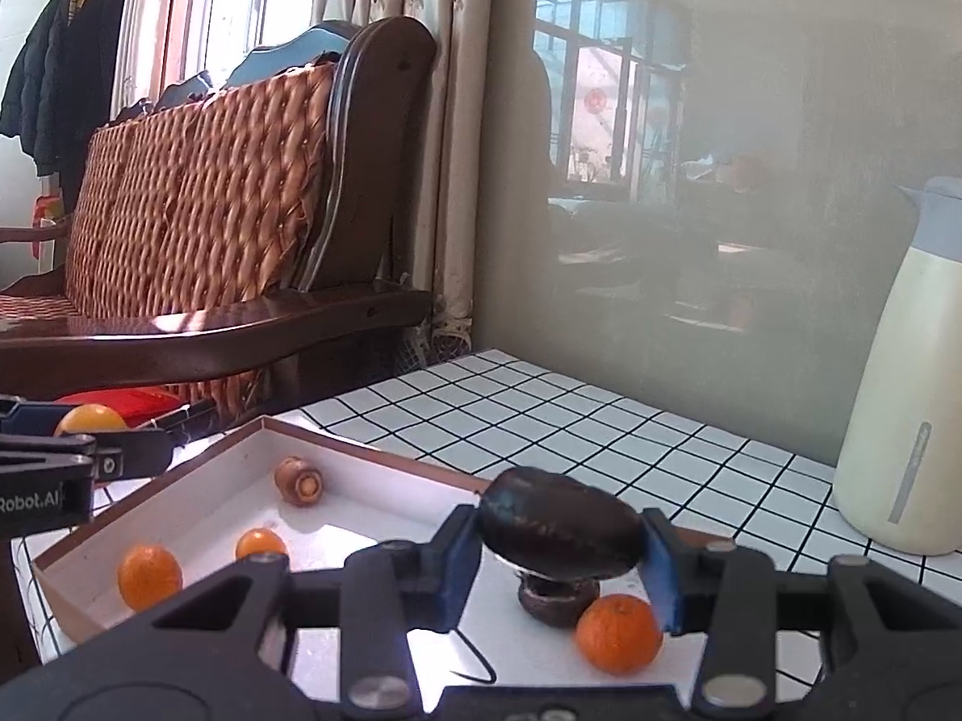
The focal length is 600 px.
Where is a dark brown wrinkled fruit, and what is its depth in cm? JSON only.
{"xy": [558, 527], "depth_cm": 12.6}
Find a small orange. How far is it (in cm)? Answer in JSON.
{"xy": [88, 418], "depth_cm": 17.5}
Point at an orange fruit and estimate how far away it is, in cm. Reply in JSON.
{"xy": [616, 633], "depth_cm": 26.7}
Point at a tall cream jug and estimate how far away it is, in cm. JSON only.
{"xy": [935, 410], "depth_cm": 35.2}
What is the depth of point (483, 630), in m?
0.296
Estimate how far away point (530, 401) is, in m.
0.596
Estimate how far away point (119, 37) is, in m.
1.441
